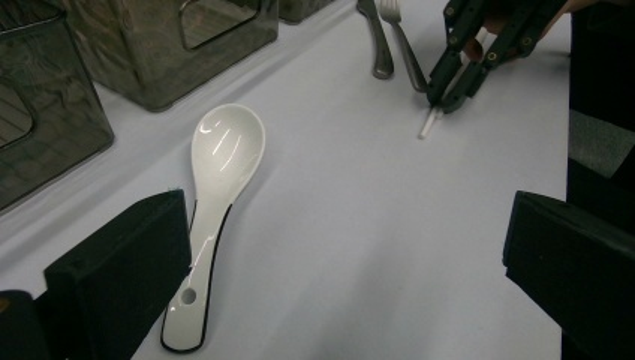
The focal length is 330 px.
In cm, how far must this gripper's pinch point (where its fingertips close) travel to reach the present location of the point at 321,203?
7.8

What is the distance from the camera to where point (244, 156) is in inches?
7.64

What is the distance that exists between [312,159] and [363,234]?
0.062m

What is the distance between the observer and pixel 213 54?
241mm

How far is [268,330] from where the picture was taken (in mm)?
142

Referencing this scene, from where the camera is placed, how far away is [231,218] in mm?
177

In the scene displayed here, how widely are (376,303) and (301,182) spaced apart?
82 millimetres

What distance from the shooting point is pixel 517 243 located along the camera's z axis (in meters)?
0.081

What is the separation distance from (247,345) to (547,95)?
327 millimetres

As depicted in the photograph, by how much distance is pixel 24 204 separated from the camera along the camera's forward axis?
0.168m

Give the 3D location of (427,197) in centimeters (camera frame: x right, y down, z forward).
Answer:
(6.8, 1.0, 20.3)

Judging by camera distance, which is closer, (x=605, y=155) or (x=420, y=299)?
(x=420, y=299)

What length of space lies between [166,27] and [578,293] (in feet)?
0.748

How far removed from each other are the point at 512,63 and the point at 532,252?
12.75 inches

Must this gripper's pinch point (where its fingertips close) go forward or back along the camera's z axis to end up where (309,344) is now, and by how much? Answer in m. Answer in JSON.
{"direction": "forward", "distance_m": 0.027}

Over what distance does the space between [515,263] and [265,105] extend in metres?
0.200

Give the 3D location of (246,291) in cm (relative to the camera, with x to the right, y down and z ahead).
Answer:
(-3.4, 5.2, 15.3)

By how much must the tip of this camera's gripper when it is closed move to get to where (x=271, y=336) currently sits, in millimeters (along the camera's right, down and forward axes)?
(-30, 61, 28)

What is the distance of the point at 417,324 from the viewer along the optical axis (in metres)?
0.151

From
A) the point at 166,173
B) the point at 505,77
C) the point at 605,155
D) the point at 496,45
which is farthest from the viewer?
the point at 605,155

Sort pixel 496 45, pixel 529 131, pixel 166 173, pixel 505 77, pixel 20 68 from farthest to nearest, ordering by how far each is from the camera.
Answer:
pixel 505 77, pixel 529 131, pixel 496 45, pixel 166 173, pixel 20 68

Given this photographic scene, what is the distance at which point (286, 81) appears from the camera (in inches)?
10.46

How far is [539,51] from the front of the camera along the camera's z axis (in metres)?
0.354

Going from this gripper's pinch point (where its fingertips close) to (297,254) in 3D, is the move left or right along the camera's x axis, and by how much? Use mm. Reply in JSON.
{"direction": "left", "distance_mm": 20}

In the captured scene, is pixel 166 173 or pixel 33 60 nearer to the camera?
pixel 33 60

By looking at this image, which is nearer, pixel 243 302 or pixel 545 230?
pixel 545 230

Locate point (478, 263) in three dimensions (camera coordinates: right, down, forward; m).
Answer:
(0.087, 0.045, 0.176)
